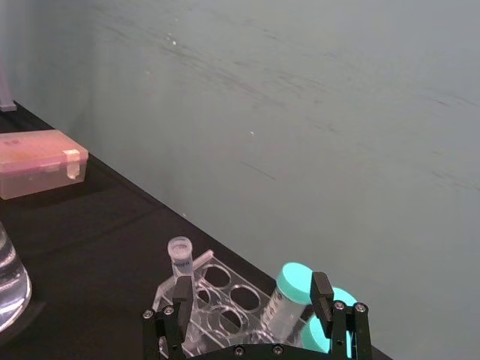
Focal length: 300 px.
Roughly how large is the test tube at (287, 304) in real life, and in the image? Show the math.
True size ≈ 6.7 cm
Edges: (274, 337), (304, 265)
Apparent size = sqrt((304 - 274)^2 + (337 - 265)^2) = 78 px
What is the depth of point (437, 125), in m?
0.562
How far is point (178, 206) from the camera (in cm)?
97.6
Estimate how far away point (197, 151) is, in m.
0.876
